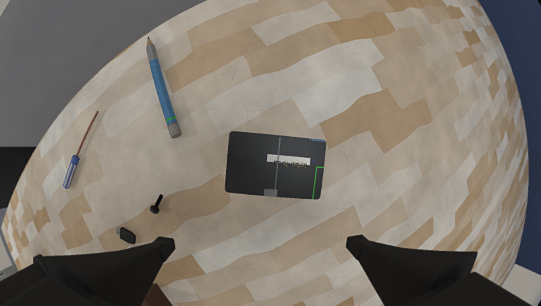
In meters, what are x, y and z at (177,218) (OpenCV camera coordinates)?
(-0.088, 0.062, 0.164)

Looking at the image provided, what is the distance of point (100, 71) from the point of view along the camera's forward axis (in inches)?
6.11

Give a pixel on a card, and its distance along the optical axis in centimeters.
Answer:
[274,165], 16.7 centimeters

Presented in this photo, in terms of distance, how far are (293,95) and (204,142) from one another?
9.0 centimetres

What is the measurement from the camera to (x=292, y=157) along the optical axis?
0.551ft

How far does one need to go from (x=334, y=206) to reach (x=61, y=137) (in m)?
0.352

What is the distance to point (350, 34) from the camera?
6.70 inches

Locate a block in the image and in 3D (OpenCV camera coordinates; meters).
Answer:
(156,302), at (-0.125, 0.166, 0.142)

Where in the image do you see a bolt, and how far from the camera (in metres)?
(156, 205), 0.157 metres

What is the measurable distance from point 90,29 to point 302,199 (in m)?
0.632

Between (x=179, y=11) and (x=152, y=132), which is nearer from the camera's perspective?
(x=152, y=132)

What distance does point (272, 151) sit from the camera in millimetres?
167

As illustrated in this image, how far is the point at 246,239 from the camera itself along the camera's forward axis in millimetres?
168

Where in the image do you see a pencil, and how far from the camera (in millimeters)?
(162, 91), 151 millimeters

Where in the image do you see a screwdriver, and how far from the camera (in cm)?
(75, 160), 14.7 cm

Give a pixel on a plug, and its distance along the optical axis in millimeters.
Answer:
(126, 235), 155 millimeters

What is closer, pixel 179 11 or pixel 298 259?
pixel 298 259

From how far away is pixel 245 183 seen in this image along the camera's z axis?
0.545 feet

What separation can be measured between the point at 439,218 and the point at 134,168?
1.219 ft

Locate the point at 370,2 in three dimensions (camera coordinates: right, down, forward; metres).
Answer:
(0.129, -0.190, 0.171)

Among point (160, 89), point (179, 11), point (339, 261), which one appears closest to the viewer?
point (160, 89)

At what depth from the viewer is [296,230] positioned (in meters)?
0.170

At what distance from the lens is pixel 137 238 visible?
16.2cm
